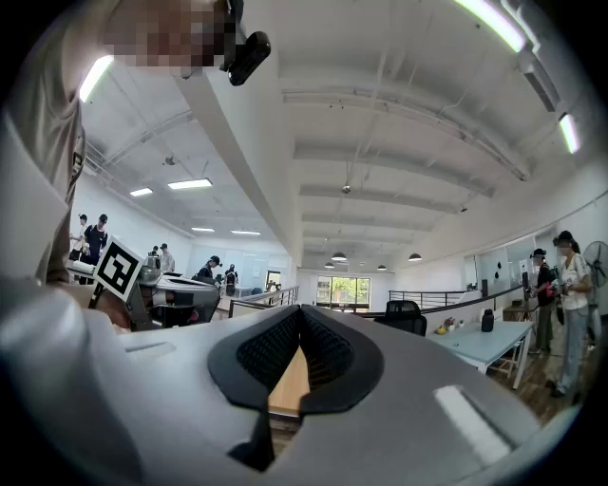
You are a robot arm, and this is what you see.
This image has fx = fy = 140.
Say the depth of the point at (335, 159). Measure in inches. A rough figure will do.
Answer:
Approximately 102 in.
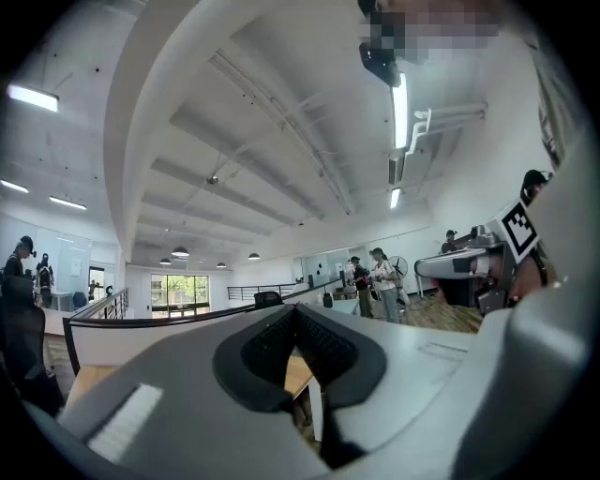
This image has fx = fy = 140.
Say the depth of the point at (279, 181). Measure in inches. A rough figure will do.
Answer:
Approximately 143 in.
